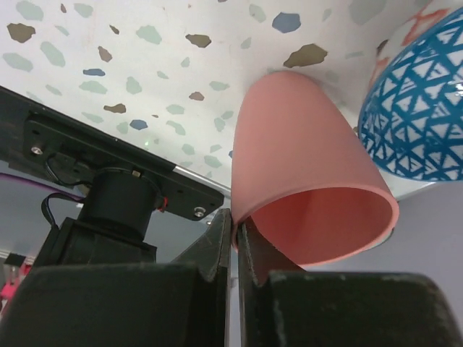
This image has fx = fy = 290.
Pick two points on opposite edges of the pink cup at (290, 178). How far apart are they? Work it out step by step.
Real span ≈ 6.5 cm
Endpoints: (232, 215), (356, 137)
Span in the image = √((356 - 232)² + (215 - 137)²) = 146 px
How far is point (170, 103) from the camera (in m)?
0.220
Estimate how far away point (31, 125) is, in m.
0.241
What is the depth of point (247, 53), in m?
0.180
